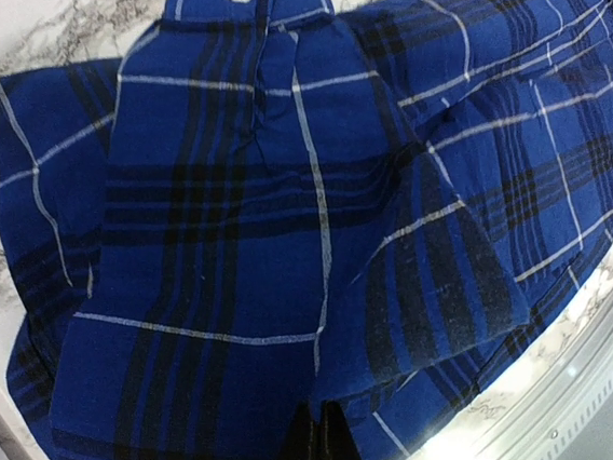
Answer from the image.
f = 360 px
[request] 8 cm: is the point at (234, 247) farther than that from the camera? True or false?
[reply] true
